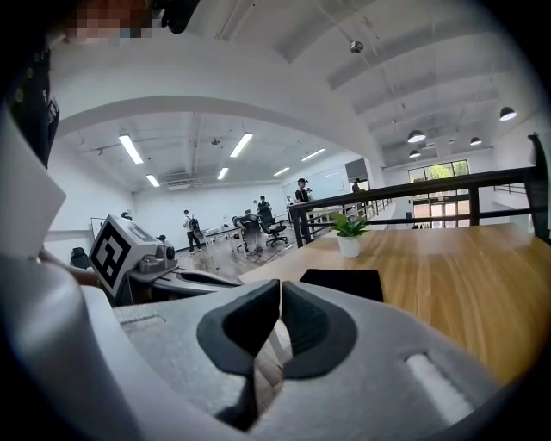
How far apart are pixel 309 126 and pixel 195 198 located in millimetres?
5269

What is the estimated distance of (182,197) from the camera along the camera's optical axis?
4.81 m

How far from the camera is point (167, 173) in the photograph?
4116 mm

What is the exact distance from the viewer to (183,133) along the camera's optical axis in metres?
2.58

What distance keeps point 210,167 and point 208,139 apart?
6.169ft

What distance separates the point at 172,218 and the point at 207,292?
616.3 cm

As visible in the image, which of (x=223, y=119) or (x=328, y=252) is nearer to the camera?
(x=328, y=252)

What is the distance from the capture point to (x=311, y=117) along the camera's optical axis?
5.740 ft

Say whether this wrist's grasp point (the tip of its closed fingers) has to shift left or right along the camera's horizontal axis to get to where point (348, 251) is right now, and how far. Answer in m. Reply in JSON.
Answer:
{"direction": "right", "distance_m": 0.295}

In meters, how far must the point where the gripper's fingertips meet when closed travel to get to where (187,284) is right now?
0.10

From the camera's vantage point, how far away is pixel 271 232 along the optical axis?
3.57 meters

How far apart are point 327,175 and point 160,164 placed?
636.6 cm

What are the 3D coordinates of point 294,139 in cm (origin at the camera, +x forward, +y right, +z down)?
(407.5, 56.8, -266.8)

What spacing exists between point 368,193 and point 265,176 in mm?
5422

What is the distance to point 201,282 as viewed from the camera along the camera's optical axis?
0.517 ft

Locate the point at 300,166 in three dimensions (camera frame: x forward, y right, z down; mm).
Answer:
(5625, 1019, -2263)

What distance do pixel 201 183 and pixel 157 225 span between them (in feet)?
8.49

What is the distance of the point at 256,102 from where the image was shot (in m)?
1.19

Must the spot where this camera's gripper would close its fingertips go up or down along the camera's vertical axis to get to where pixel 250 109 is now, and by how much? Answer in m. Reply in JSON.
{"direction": "up", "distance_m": 1.277}

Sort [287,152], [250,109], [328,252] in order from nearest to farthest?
1. [328,252]
2. [250,109]
3. [287,152]

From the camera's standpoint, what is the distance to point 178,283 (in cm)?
11.6

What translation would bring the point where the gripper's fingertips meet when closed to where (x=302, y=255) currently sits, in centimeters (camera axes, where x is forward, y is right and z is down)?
(53.9, 13.1, 14.5)

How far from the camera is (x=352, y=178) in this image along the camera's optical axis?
4.61 m

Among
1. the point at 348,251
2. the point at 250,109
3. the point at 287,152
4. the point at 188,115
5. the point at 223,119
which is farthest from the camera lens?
the point at 287,152

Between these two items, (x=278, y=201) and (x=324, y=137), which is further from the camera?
(x=278, y=201)

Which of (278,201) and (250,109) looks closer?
(250,109)

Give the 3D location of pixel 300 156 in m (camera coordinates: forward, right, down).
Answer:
(5.185, 0.918, -2.557)
